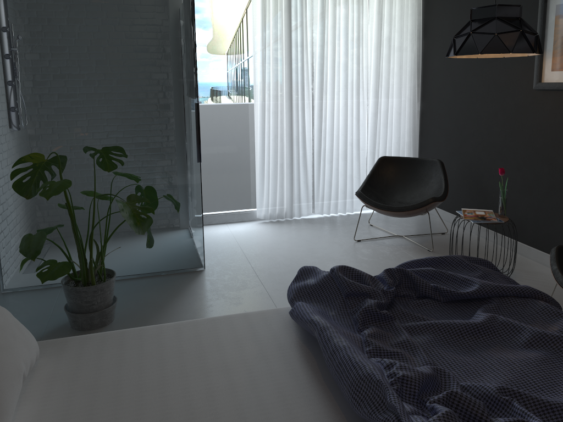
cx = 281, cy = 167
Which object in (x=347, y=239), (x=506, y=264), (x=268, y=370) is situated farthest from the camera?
(x=347, y=239)

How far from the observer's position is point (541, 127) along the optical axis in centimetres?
367

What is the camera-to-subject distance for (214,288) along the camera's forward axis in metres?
3.39

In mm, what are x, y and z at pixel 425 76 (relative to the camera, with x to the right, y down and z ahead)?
(1524, -972, 5149)

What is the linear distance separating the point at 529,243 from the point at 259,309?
2.28 m

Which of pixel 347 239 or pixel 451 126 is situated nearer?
pixel 347 239

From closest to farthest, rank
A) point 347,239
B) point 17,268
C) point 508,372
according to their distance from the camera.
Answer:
point 508,372
point 17,268
point 347,239

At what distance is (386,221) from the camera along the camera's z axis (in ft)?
16.2

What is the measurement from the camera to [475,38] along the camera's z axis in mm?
3113

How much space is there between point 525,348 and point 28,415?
1572 mm

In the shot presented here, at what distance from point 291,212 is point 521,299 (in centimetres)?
330

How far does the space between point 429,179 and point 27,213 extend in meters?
3.34

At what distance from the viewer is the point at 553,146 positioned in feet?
11.7

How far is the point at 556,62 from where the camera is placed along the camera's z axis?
350 centimetres

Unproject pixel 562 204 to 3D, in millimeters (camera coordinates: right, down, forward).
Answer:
(2045, 269, 3532)

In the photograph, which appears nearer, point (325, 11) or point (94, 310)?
point (94, 310)

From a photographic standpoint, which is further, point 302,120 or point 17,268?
point 302,120

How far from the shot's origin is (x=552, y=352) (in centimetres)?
156

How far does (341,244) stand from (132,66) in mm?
2274

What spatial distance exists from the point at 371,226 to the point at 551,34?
226 centimetres

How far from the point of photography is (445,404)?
1.22m

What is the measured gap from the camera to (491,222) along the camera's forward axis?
3348mm

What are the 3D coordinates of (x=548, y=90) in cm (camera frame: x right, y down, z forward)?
(198, -57, 359)
